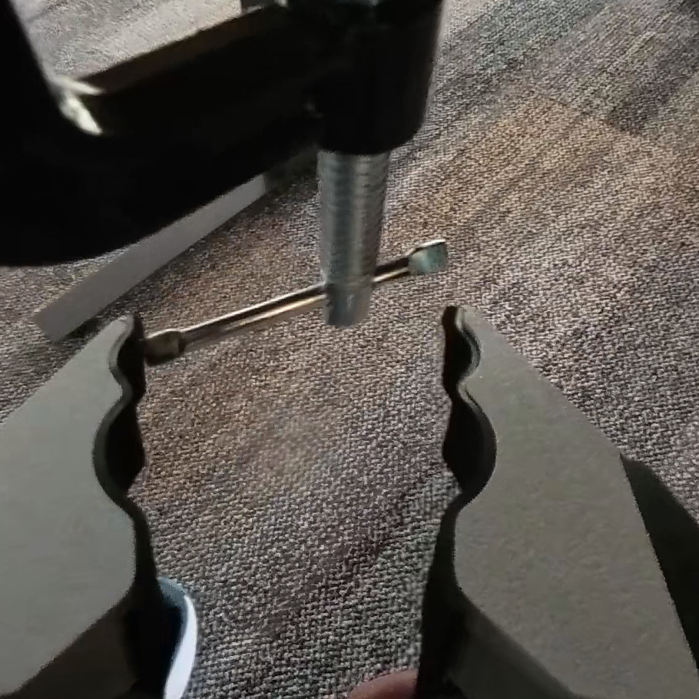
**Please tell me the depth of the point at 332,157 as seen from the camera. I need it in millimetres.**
103

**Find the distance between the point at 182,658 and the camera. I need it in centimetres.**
54.9

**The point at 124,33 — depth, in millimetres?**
1203

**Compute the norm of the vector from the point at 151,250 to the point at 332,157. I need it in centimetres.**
79.6

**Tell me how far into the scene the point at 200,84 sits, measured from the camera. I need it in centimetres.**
7.4

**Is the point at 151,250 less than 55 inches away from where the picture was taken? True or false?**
True.

